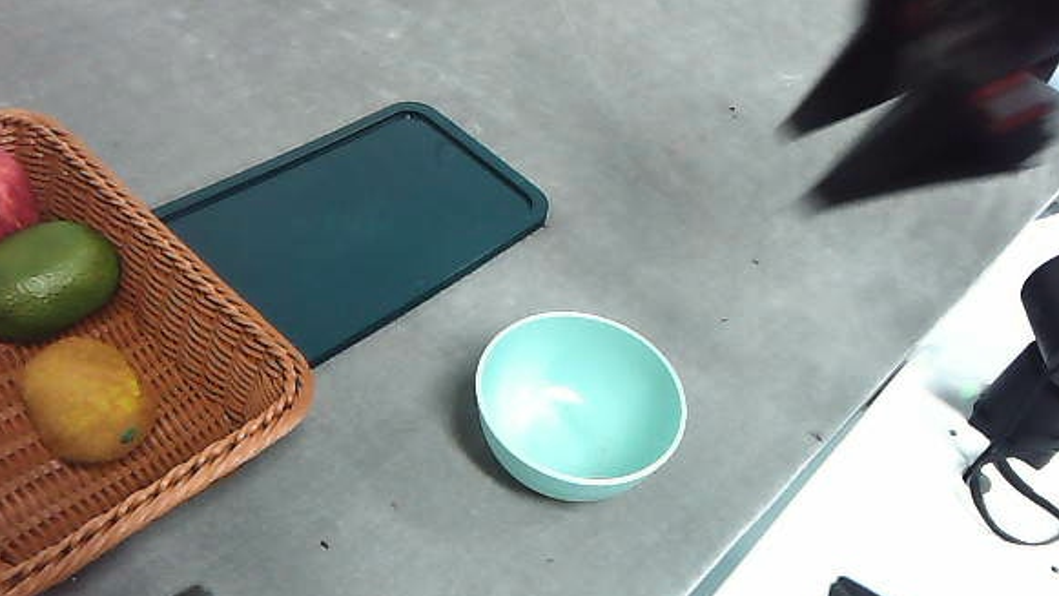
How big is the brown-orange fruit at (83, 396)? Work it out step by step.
Actual size ≈ 6.6 cm
Opposite edges: (47, 347), (125, 454)
Size in pixels = √((125 - 47)² + (454 - 347)²) = 132 px
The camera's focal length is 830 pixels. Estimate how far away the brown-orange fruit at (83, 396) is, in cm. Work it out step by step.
Depth = focal length · actual size / size in pixels = 830 · 6.6 / 132 = 41.5 cm
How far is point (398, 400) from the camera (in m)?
0.504
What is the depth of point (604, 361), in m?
0.502
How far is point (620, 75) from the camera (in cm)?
75.9
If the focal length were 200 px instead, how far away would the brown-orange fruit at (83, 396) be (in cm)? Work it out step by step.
Depth = focal length · actual size / size in pixels = 200 · 6.6 / 132 = 10.0 cm
